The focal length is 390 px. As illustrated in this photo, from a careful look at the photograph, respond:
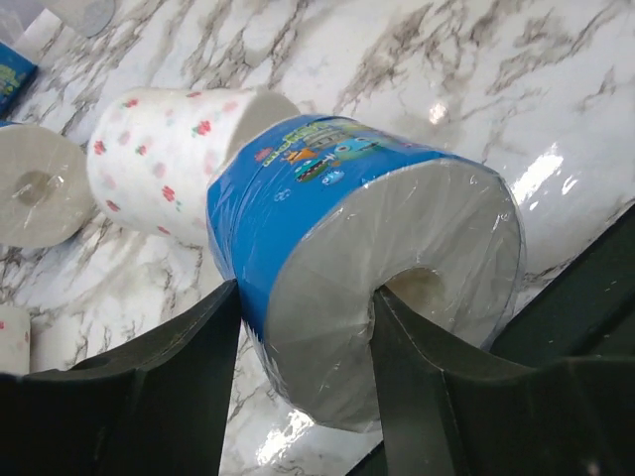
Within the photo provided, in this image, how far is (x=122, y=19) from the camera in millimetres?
471

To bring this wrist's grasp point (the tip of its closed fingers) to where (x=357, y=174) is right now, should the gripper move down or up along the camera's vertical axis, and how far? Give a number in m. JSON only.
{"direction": "up", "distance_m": 0.040}

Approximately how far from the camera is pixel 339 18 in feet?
1.121

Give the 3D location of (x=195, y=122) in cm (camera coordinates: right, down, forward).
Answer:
(-7.2, -6.9, 22.3)

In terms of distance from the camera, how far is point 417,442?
7.2 centimetres

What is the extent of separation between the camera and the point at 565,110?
25.0 centimetres

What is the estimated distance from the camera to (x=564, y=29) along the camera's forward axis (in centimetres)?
26.5

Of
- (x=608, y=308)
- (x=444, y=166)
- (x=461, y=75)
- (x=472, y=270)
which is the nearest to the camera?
(x=444, y=166)

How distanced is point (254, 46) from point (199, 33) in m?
0.080

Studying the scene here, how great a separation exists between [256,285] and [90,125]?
416mm

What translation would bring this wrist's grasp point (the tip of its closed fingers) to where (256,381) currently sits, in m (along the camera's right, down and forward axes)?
(-0.039, 0.081, 0.129)

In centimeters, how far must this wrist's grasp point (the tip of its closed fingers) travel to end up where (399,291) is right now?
3.7

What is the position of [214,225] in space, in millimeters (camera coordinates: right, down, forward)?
(-47, -8, 172)

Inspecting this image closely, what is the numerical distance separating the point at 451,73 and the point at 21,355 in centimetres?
42.6

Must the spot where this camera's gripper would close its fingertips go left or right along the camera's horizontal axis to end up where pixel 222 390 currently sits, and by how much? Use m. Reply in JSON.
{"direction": "left", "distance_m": 0.022}

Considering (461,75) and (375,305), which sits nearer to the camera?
(375,305)

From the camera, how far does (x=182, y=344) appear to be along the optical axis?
3.43 inches

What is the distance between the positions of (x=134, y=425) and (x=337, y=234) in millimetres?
72

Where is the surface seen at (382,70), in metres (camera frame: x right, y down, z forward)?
(0.050, -0.138, 0.310)

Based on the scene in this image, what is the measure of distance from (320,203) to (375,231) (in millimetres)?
19

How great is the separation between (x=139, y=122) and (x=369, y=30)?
8.08 inches

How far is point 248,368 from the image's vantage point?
0.928ft

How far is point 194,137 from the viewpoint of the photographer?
8.68 inches

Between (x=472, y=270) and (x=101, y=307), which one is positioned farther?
(x=101, y=307)

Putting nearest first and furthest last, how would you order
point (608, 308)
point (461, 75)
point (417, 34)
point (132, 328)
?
point (608, 308), point (461, 75), point (417, 34), point (132, 328)

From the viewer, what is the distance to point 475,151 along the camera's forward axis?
26.5 cm
